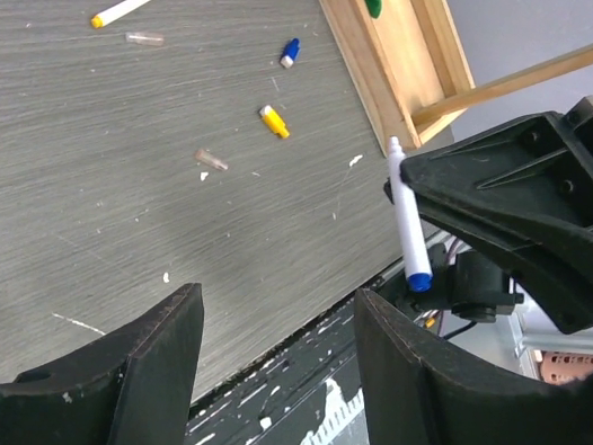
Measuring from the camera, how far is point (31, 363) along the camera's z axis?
0.311 m

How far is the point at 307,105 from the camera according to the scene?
1.786ft

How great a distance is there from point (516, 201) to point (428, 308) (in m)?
0.432

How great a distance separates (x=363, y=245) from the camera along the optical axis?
0.582 m

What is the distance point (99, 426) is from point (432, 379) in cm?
5.4

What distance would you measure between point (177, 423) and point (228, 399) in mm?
331

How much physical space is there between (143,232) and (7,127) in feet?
0.423

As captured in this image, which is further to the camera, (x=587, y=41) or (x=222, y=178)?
(x=587, y=41)

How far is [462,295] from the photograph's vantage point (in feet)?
1.761

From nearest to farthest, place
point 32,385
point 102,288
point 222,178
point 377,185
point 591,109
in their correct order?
point 32,385 → point 591,109 → point 102,288 → point 222,178 → point 377,185

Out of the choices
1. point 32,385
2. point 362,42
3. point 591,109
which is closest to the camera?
point 32,385

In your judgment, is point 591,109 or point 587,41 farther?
point 587,41

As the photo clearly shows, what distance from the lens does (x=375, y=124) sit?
62.0 cm

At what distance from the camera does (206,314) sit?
41.4 cm

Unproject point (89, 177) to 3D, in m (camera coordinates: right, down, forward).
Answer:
(-0.170, -0.037, 0.358)

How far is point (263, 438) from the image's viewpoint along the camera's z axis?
0.435 metres

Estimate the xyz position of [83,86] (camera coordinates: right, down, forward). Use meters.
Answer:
(-0.177, -0.114, 0.366)

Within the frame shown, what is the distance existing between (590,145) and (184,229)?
31.6 cm

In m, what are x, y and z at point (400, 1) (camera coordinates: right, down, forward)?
(0.163, -0.347, 0.710)

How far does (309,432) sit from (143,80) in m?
0.399

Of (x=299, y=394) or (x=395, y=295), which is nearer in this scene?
(x=299, y=394)

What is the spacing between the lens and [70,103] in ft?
1.170

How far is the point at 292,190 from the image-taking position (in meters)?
0.510
